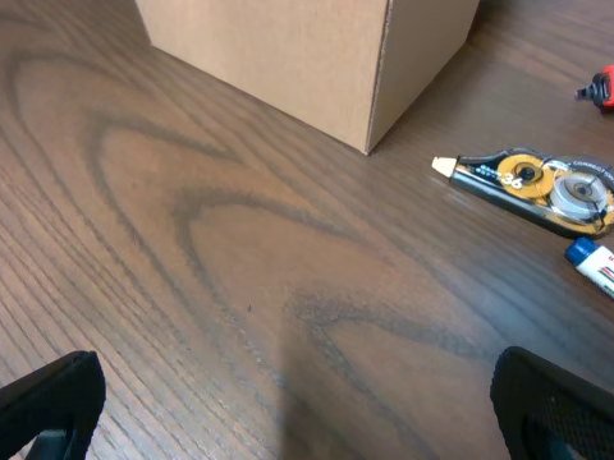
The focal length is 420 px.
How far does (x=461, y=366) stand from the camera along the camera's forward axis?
0.609ft

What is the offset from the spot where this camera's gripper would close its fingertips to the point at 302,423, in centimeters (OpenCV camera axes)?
(0.1, 4.7, 7.9)

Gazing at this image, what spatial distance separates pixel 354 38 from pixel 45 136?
20.8cm

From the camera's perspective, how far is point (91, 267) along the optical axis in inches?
8.41

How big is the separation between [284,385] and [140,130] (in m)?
0.184

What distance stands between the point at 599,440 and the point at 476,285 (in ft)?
0.483

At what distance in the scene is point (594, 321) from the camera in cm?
19.5

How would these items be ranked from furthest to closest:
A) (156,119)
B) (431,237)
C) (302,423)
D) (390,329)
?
(156,119) > (431,237) > (390,329) > (302,423)

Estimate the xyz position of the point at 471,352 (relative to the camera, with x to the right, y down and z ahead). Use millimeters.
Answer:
(74, 55, 189)

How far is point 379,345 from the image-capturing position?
19.1cm

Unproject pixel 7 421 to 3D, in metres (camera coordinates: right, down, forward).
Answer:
(-0.049, 0.031, 0.065)

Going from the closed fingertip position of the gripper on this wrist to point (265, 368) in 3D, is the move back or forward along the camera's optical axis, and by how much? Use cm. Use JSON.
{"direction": "forward", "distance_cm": 9.1}

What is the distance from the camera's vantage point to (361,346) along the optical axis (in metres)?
0.190

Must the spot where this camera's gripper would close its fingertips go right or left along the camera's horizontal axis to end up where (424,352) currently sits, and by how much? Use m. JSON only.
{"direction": "right", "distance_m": 0.056}

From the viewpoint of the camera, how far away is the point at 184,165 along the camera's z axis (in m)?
0.248

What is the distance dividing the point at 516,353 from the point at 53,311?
0.205m

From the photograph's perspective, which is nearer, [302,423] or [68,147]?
[302,423]

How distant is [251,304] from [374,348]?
0.201 feet

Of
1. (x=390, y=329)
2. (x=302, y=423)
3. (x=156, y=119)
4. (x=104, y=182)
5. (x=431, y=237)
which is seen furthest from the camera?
(x=156, y=119)

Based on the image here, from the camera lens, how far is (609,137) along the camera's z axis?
254 mm

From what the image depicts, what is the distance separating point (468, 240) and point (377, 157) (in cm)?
7.1

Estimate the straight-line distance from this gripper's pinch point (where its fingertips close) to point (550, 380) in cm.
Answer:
5.2

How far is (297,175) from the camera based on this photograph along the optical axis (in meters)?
0.243

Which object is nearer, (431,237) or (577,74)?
(431,237)

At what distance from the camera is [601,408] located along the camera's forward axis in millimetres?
67

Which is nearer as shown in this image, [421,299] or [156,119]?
[421,299]

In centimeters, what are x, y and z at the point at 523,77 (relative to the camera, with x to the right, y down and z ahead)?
(14.7, -10.4, 28.4)
